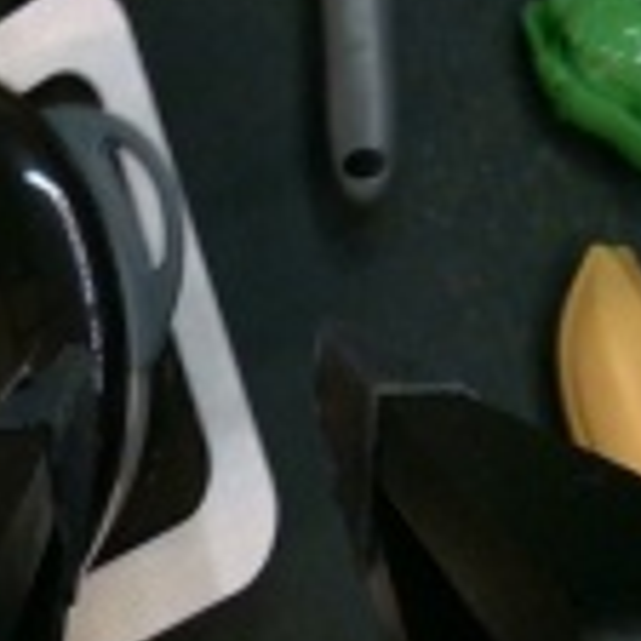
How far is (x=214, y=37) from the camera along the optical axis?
0.866ft

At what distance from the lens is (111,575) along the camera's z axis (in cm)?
25.0

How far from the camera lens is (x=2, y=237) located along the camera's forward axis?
18.0 centimetres

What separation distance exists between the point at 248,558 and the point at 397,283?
2.76 inches

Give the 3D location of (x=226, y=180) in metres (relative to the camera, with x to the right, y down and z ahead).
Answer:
(-0.028, -0.031, 0.261)

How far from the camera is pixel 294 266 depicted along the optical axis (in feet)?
0.847

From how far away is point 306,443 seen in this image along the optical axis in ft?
0.839

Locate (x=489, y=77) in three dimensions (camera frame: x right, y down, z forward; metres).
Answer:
(0.046, -0.051, 0.260)

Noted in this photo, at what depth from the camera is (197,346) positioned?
253 mm

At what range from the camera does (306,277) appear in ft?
0.845

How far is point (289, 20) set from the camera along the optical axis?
26.3 cm

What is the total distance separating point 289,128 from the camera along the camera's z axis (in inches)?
10.28

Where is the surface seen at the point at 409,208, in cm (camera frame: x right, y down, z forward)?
(2.4, -2.4, 25.8)
